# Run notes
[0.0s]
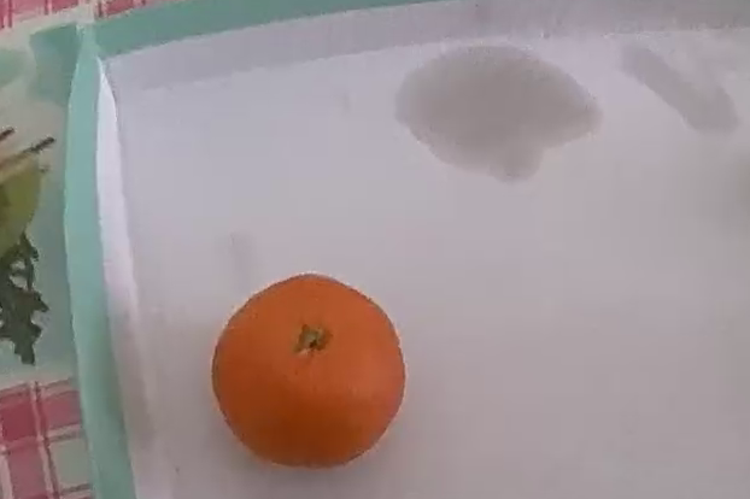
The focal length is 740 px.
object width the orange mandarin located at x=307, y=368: 0.04 m
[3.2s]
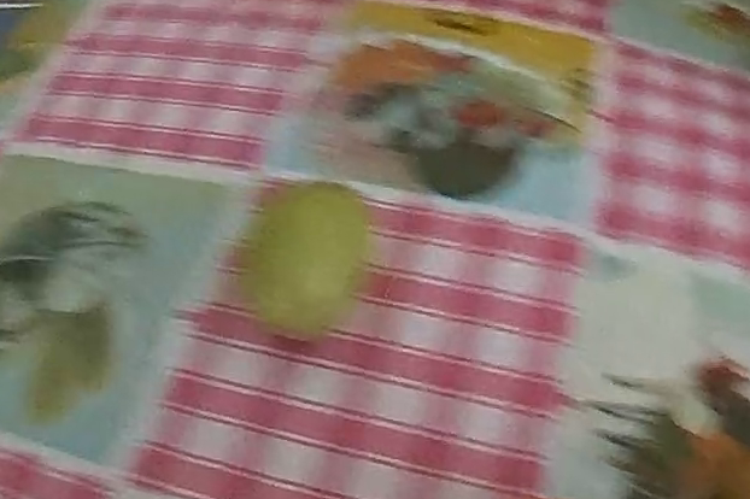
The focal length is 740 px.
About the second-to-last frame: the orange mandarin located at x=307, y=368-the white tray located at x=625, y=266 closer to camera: the orange mandarin
